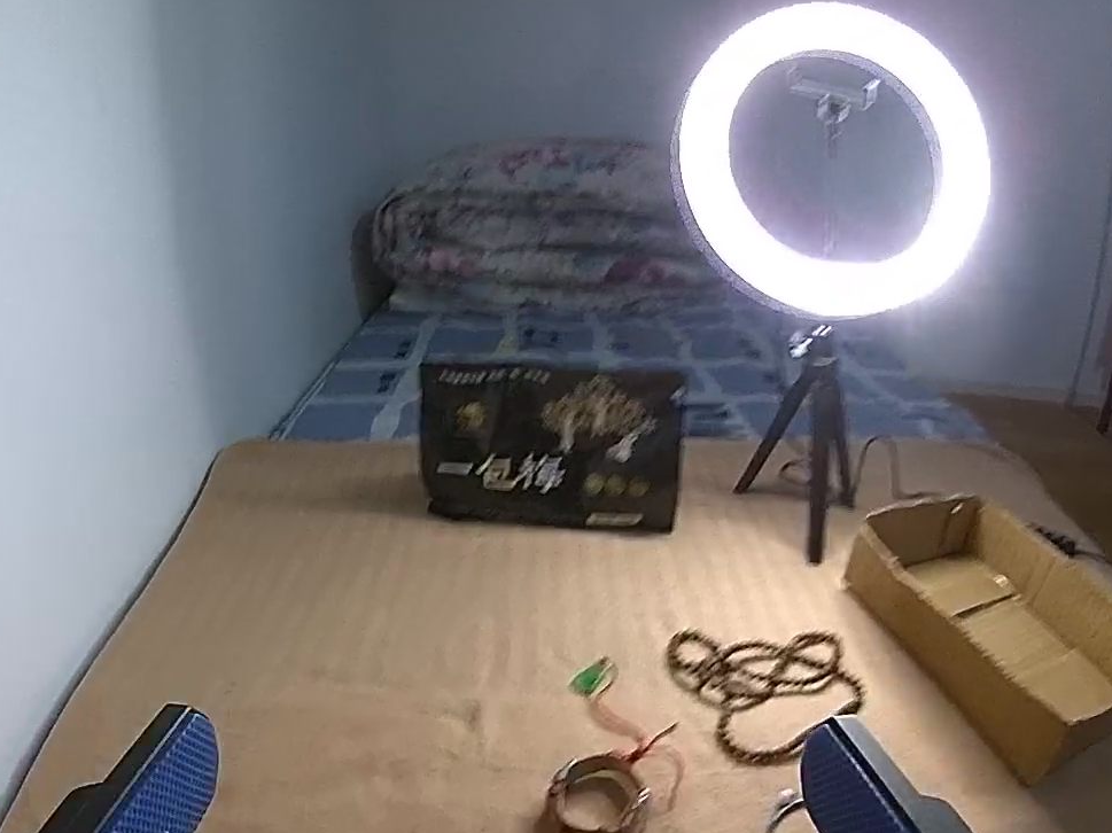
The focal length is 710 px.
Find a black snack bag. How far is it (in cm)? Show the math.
Location: (553, 446)
Opposite edges: (420, 438), (679, 452)
Size in the image = sqrt((679 - 420)**2 + (452 - 438)**2) = 259 px
True size ~ 23.1 cm
Distance = focal length * true size / size in the image = 710 * 23.1 / 259 = 63.3 cm
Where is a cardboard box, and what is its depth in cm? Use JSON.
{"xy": [1012, 622], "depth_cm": 48.0}
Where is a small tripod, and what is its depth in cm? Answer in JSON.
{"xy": [815, 352], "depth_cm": 56.2}
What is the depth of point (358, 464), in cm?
75.2
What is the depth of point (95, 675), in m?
0.47
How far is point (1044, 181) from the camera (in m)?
1.45
